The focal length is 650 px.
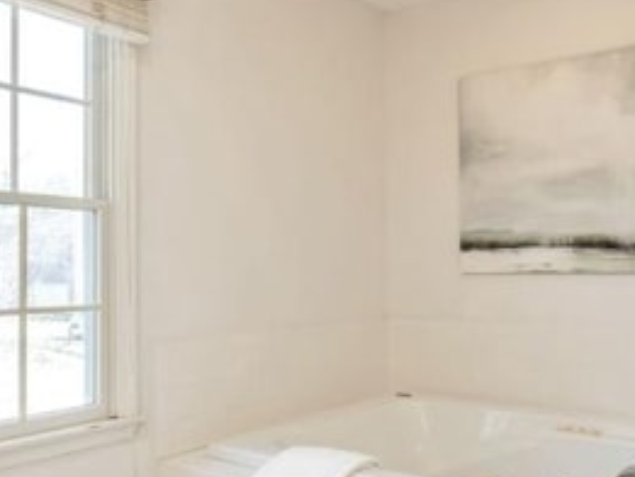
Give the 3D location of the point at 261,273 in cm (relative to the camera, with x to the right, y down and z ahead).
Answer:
(-18, 15, 265)

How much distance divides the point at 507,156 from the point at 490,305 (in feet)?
2.16

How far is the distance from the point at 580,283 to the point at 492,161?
2.19 feet

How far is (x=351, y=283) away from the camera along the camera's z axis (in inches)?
119

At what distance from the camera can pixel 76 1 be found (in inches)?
84.3

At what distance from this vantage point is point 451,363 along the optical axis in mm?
2912

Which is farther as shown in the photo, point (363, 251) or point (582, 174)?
point (363, 251)

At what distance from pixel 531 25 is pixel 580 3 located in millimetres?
227

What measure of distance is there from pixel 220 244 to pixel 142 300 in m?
0.35

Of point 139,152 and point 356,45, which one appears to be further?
point 356,45

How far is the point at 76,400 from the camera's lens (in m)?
2.22

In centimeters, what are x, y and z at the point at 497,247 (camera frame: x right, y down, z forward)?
(80, 4, 274)

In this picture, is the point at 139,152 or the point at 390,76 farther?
the point at 390,76

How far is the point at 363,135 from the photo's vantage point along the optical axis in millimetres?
3125

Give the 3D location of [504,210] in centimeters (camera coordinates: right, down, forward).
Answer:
(83, -12, 273)

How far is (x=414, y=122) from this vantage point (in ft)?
10.3

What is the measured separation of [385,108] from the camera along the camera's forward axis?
10.6 ft

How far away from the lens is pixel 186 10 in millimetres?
2468

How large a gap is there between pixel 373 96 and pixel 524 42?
782mm

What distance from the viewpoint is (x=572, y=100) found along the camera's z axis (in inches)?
99.6

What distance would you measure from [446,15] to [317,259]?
127 centimetres
